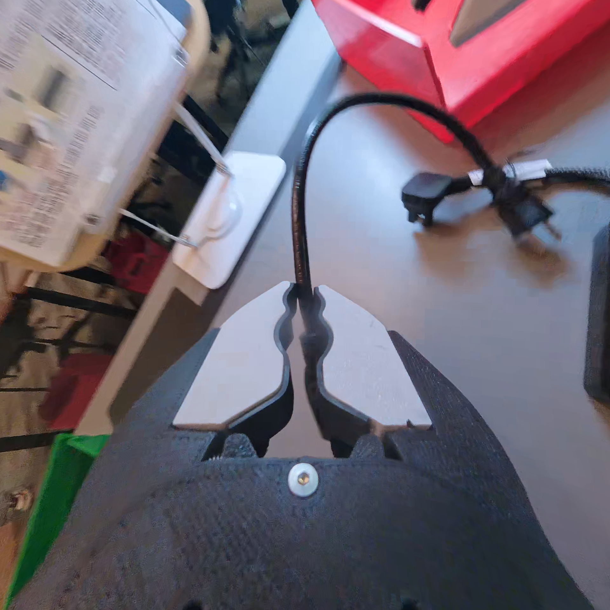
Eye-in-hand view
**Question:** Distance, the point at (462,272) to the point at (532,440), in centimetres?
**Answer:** approximately 13.1 cm

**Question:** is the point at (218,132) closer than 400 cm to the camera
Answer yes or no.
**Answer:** yes

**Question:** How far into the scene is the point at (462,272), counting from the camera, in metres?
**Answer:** approximately 0.223 m

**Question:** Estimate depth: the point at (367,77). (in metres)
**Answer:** approximately 0.330 m

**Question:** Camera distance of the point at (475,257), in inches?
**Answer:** approximately 8.7 in

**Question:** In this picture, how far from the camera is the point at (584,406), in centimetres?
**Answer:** approximately 16.5 cm

